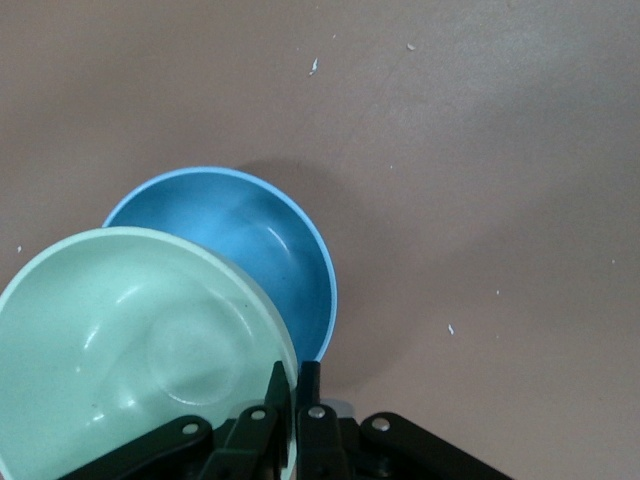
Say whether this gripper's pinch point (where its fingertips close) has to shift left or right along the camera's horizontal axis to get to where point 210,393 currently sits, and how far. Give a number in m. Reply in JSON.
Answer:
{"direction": "left", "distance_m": 0.046}

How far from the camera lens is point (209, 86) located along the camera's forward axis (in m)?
0.241

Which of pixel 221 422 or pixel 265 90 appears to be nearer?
pixel 221 422

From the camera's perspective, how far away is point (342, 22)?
230 millimetres

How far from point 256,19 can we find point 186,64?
52 mm

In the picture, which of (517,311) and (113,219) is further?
(517,311)

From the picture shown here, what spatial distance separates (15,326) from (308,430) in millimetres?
127

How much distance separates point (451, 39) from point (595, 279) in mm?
171

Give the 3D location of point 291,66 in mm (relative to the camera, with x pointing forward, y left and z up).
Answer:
(236, 19, 107)

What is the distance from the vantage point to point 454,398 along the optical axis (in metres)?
0.254

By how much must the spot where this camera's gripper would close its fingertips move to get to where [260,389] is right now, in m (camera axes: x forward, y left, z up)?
(0.023, 0.019, -0.012)

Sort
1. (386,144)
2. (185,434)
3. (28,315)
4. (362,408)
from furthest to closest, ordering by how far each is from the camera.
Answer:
(362,408) > (386,144) > (28,315) > (185,434)

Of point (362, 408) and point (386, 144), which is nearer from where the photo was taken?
point (386, 144)

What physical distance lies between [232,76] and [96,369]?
0.592 ft

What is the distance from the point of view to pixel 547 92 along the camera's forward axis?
22.7 centimetres

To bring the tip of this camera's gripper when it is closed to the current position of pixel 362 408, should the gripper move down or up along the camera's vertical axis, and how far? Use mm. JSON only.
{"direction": "down", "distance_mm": 52}

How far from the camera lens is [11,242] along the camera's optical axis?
0.266 m

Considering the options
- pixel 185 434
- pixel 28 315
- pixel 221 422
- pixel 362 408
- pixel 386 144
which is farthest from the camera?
pixel 362 408

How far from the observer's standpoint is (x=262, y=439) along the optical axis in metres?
0.104

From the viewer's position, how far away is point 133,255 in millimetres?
164

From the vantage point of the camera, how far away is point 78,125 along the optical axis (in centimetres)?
25.1

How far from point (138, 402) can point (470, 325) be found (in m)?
0.197

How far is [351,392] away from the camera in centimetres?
25.9

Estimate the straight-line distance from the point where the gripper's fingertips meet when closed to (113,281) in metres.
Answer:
0.093

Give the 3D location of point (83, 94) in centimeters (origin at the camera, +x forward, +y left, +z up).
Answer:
(24.8, 15.5, 9.5)

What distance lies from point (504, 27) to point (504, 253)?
0.134m

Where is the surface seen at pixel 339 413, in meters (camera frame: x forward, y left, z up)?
(0.259, -0.011, -0.116)
